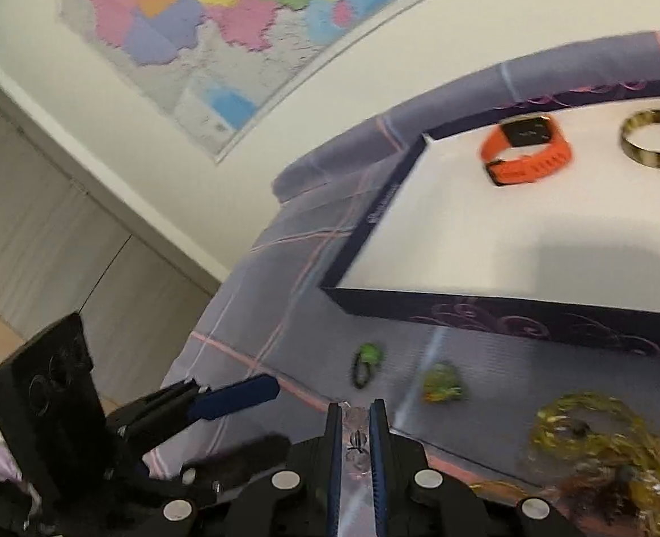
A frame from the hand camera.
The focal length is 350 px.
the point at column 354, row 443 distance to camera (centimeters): 12.5
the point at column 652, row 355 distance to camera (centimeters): 8.4
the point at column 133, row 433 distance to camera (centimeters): 16.8
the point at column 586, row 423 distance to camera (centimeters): 9.1
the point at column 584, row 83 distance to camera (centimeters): 21.3
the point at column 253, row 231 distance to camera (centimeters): 98.8
